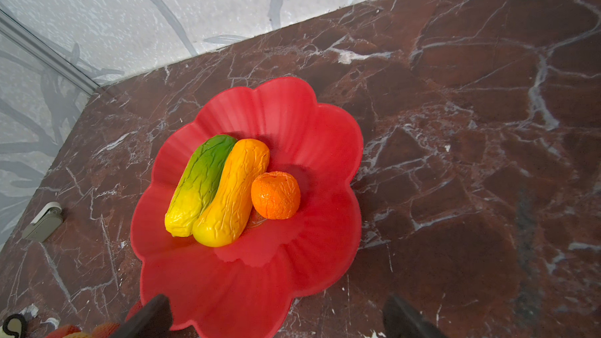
### To approach the green-yellow oblong fruit at (202, 179), should a gripper at the image's centre head left or right in the picture? Return JSON.
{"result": "left"}

### Suppose the right side of the image were blacked out. Would the green-yellow oblong fruit at (202, 179) be hidden? Return JSON.
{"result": "no"}

